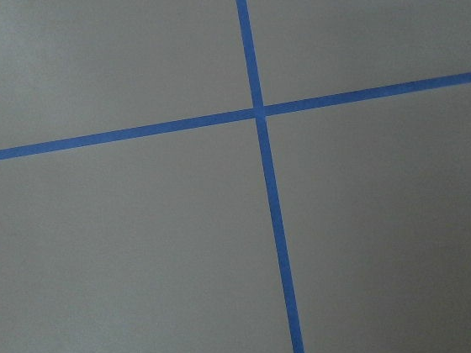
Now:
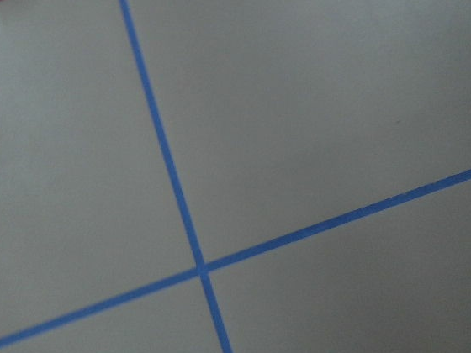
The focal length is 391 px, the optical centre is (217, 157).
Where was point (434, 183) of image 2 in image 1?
out of view
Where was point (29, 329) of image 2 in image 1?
[56, 144]
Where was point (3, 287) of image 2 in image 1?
[31, 95]
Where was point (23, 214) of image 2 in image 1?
[62, 18]
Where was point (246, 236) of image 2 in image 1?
[315, 84]
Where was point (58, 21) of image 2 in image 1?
out of view
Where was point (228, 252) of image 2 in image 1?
[291, 98]
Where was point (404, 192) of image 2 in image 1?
out of view
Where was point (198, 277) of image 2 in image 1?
[253, 119]
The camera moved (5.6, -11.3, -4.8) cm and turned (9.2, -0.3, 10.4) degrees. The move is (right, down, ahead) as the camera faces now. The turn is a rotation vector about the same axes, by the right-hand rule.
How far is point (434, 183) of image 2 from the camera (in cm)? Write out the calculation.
Match in image 1: out of view, so can't triangulate
Depth by eye ≈ 42.5 cm
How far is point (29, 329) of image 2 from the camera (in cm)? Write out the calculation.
Match in image 1: (56, 144)
Lens distortion: small
Corrected for the turn = (56, 144) rotated by (-9.2, 0.3, -10.4) degrees = (62, 236)
Parallax in y = 236 - 329 = -93 px
Pixels from centre = 236 - 157 = 79 px
Depth = (focal length · move down - pixels from centre · move ahead) / parallax = (391 · (-11.3) - 79 · (-4.8)) / (-93) = (-4418.3 - (-379.2)) / (-93) = -4039.1 / (-93) = 43.4 cm
